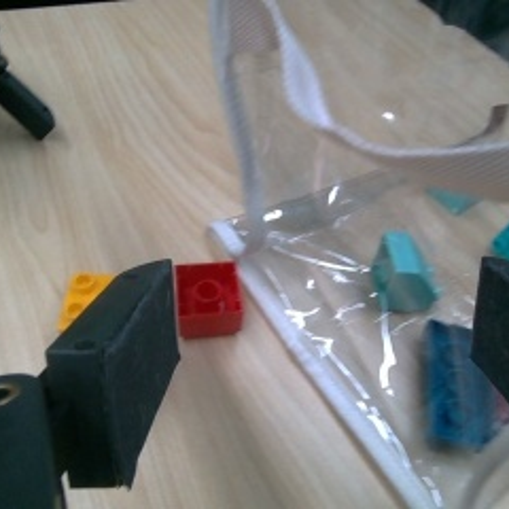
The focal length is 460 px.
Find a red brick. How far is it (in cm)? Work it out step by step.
Position in the image: (206, 297)
Endpoints: (206, 264), (212, 336)
Span in pixels = sqrt((212 - 206)**2 + (336 - 264)**2) = 72 px
Actual span ~ 3.6 cm
Depth = focal length * actual span / span in pixels = 460 * 3.6 / 72 = 23.0 cm
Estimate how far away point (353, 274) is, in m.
0.273
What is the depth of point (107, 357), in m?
0.065
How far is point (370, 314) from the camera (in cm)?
25.6
